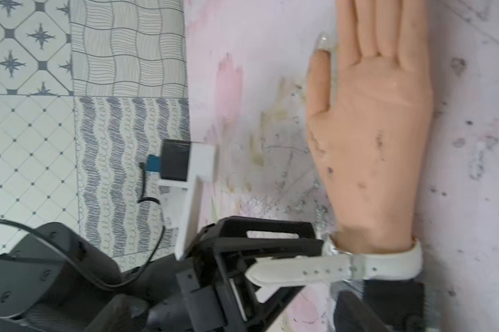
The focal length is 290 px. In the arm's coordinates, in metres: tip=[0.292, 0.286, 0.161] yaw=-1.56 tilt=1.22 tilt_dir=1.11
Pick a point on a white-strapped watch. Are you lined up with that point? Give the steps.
White-strapped watch: pixel (339, 266)
Going straight down, the gripper lands at: (490, 249)
Error right in the image ≈ -0.042 m
Error up in the image ≈ -0.016 m
Image right, in the arm's axes = (cos(yaw), sin(yaw)) = (cos(-1.56), sin(-1.56)) = (0.011, -1.000)
Image up, in the arm's axes = (-sin(yaw), cos(yaw)) = (1.000, 0.011)
Move = error right · image right + error up · image up = -0.042 · (0.011, -1.000) + (-0.016) · (1.000, 0.011) = (-0.016, 0.042) m
Goal = tip + move = (0.292, 0.286) + (-0.016, 0.042) = (0.276, 0.328) m
Length of the move = √((-0.016)² + 0.042²) = 0.045 m
Lined up (within 0.02 m)? 0.045 ≥ 0.02, so no
